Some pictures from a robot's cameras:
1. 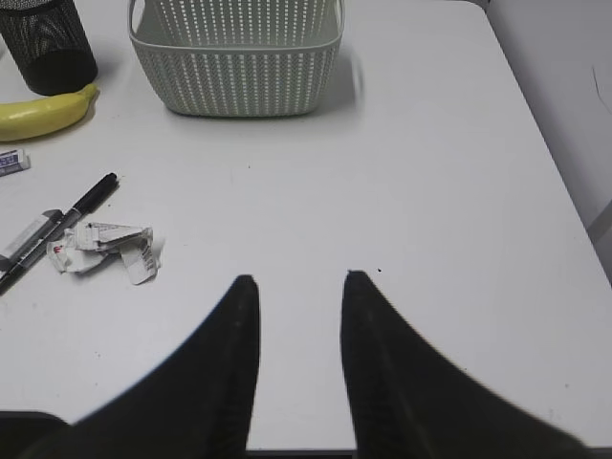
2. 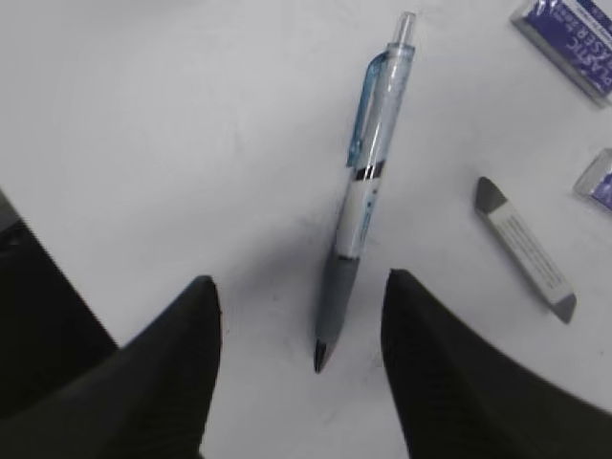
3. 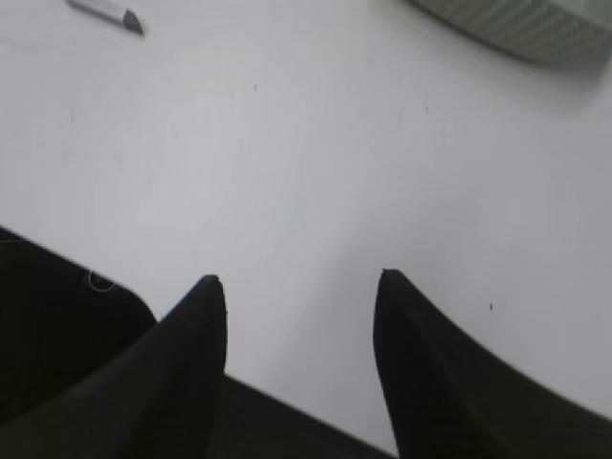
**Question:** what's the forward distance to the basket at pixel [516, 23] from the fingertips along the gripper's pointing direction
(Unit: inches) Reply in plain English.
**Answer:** The basket at pixel [516, 23] is 8.7 inches ahead.

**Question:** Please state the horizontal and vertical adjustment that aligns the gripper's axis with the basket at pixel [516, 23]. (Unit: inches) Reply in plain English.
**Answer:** Translate 5.5 inches to the right and 2.3 inches up.

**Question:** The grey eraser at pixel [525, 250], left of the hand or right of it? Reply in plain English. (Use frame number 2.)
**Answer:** Right, judging by the image.

